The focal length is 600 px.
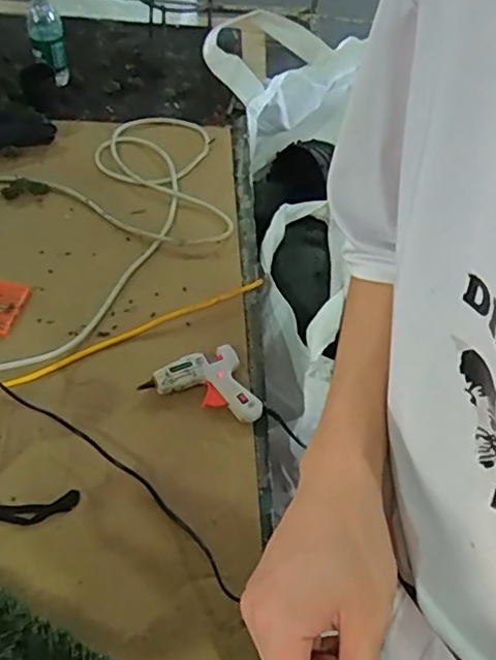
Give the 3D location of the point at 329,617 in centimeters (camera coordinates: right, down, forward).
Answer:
(4.1, 14.6, 31.2)

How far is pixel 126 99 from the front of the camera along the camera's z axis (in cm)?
123.2

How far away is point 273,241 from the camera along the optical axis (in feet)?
3.280

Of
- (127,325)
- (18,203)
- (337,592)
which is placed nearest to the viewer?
(337,592)

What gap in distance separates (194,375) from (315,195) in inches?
17.74

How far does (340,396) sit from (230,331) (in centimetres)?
52.8

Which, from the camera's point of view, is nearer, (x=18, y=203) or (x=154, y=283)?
(x=154, y=283)

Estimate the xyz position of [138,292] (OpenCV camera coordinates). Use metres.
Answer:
(-0.163, -0.056, 0.903)

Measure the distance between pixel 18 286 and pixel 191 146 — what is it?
0.445 meters

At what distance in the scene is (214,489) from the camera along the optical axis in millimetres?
719

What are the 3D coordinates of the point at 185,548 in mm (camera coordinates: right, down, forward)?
(-70, 245, 685)

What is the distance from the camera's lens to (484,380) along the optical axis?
12.03 inches

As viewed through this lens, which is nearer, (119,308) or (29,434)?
(29,434)

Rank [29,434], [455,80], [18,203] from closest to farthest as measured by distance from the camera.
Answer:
[455,80] < [29,434] < [18,203]

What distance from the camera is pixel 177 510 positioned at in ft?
2.339

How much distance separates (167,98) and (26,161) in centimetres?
32.6

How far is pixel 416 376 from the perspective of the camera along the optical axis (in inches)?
13.45

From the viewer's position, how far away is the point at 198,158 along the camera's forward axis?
1103mm

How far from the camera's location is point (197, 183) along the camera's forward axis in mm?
1117

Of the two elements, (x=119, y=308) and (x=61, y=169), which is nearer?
(x=119, y=308)

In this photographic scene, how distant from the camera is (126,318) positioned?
0.874 meters

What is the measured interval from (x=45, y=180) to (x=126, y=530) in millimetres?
650

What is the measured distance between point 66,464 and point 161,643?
23.1 cm
